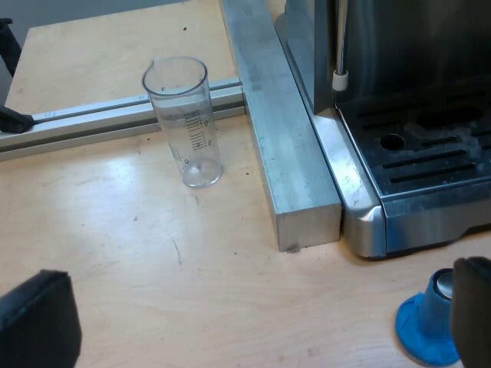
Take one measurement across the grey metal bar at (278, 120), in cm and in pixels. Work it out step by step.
True span ≈ 5.2 cm
Edges: (252, 127), (307, 114)
Span in the image = √((307 − 252)² + (127 − 114)²) = 57 px
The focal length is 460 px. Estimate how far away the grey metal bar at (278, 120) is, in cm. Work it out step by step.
Distance from the camera = focal length × true span / span in the image = 460 × 5.2 / 57 = 42.0 cm
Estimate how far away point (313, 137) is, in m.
0.401
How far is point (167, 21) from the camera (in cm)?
65.6
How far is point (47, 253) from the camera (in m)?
0.414
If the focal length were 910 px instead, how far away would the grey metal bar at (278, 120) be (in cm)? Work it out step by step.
Distance from the camera = focal length × true span / span in the image = 910 × 5.2 / 57 = 83.0 cm
